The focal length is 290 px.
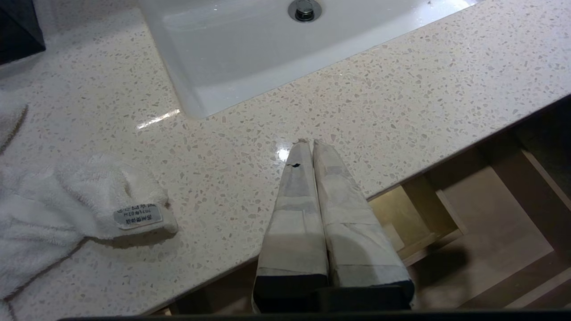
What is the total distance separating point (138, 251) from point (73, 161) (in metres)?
0.081

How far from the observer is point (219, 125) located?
0.251 m

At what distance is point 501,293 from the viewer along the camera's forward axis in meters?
0.681

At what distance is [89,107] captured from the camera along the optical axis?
0.260m

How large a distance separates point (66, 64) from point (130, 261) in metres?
0.207

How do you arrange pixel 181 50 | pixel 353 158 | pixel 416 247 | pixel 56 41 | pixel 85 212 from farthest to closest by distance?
1. pixel 416 247
2. pixel 181 50
3. pixel 56 41
4. pixel 353 158
5. pixel 85 212

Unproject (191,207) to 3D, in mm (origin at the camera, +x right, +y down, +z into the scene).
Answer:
(-74, 32, 226)

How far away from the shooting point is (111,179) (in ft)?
0.675

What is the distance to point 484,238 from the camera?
76.6 centimetres

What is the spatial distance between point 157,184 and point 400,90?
227 millimetres

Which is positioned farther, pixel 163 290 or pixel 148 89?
pixel 148 89

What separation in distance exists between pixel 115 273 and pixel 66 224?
0.050m

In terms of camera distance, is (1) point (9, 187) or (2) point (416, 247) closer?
(1) point (9, 187)

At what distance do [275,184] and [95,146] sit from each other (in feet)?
0.529

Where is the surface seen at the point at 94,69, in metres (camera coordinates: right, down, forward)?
(-0.184, -0.094, 0.274)

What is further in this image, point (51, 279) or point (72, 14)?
point (72, 14)

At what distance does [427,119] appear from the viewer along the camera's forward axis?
25.2cm

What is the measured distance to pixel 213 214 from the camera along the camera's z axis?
224 mm

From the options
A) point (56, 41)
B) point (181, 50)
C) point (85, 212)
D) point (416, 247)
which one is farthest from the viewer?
point (416, 247)

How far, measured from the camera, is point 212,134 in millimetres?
248

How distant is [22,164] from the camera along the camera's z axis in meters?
0.239

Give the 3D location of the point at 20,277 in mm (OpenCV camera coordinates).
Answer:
(-184, 78, 200)

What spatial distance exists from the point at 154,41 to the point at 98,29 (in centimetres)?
6.3
